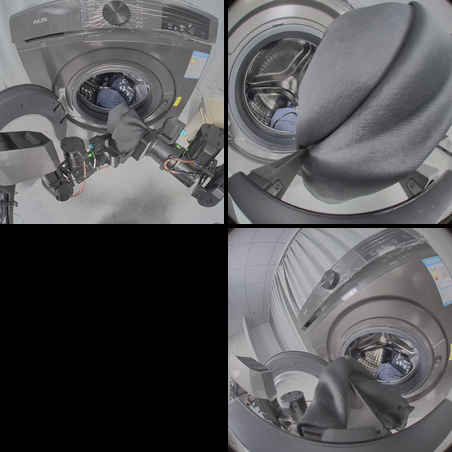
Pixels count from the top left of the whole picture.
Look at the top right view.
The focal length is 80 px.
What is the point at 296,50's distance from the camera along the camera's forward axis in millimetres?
307

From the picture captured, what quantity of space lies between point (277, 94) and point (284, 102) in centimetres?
7.5

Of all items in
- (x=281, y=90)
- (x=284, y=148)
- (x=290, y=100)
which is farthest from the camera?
(x=290, y=100)

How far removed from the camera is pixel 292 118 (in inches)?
10.40

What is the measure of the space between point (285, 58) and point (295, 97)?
0.22m

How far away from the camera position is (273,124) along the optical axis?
234 millimetres

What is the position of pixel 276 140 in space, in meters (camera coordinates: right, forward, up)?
(-0.187, 0.177, -0.083)

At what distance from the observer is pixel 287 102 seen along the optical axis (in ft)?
1.35

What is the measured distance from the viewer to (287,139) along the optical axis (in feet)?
0.69

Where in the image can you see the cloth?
[378, 101]

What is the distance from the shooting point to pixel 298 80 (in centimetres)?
36.4

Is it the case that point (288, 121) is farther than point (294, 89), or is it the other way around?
point (294, 89)

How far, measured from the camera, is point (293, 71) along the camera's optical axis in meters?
0.33

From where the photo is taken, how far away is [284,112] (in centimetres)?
25.4

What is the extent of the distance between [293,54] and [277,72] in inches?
5.01

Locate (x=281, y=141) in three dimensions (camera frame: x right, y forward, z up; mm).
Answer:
(-175, 186, -88)

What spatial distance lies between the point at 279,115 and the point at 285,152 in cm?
14.7
